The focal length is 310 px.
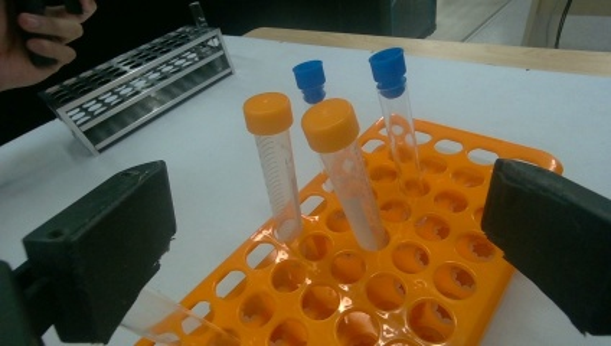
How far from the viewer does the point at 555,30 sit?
4.020ft

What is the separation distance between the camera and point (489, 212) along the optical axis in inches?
3.11

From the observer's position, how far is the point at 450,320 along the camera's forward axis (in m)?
0.136

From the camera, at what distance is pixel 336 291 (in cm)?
15.3

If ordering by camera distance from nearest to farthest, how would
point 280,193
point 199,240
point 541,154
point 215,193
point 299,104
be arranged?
point 280,193 < point 541,154 < point 199,240 < point 215,193 < point 299,104

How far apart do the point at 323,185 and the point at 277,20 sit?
1.172 meters

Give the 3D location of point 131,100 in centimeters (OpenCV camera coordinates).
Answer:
(-23.3, -9.8, 41.9)

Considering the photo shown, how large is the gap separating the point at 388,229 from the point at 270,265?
67 millimetres

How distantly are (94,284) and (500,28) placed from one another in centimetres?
249.9

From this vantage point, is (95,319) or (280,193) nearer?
(95,319)

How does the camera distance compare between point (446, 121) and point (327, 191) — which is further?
point (446, 121)

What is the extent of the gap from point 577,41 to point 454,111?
1.596 meters

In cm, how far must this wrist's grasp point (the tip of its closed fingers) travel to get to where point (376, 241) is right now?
6.4

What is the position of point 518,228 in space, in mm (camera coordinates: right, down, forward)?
(49, 13, 72)

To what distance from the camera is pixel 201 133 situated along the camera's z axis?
39.4 cm

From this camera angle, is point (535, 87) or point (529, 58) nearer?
point (535, 87)

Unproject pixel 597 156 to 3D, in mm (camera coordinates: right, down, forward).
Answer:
(220, -12, 234)

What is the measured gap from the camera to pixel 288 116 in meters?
0.136

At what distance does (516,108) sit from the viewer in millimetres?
297

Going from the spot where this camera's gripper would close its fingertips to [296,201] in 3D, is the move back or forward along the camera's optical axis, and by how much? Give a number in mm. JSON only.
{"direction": "forward", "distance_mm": 55}

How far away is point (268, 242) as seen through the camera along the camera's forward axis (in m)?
0.184

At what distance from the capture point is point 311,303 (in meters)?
0.157

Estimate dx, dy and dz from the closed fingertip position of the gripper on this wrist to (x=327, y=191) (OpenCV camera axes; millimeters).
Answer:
(6, 5, 93)

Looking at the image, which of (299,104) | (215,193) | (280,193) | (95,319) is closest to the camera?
(95,319)

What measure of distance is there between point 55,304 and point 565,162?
1.003ft

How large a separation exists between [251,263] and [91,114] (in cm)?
34.3

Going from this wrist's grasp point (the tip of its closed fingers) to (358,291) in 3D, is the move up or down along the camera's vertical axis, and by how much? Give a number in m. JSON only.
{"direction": "down", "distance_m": 0.051}
